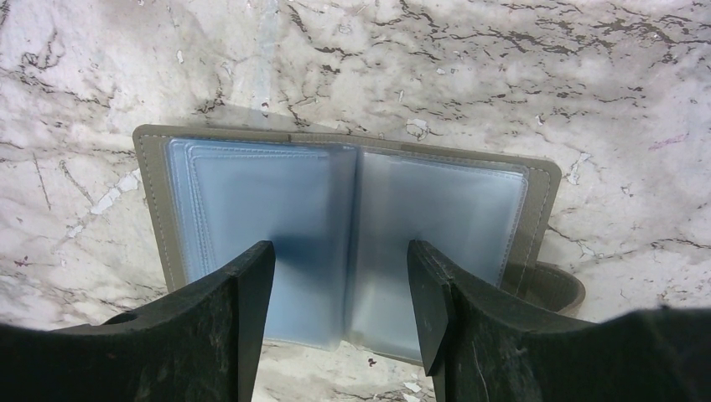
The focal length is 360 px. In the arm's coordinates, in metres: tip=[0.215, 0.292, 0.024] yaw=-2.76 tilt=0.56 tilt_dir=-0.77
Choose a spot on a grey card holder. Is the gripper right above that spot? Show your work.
Grey card holder: pixel (339, 196)
Where the gripper would land: (341, 248)
Error right in the picture ≈ 0.000 m
Error up in the picture ≈ 0.022 m
Picture right, in the arm's axes = (cos(yaw), sin(yaw)) = (cos(-2.76), sin(-2.76)) = (-0.928, -0.372)
Picture up, in the arm's axes = (-sin(yaw), cos(yaw)) = (0.372, -0.928)
Move = error right × picture right + error up × picture up = 0.000 × (-0.928, -0.372) + 0.022 × (0.372, -0.928) = (0.008, -0.020) m
New position = tip + move = (0.215, 0.292) + (0.008, -0.020) = (0.223, 0.272) m
Length of the move = √(0.008² + (-0.020)²) = 0.022 m
Lined up (within 0.02 m)? 0.022 ≥ 0.02, so no
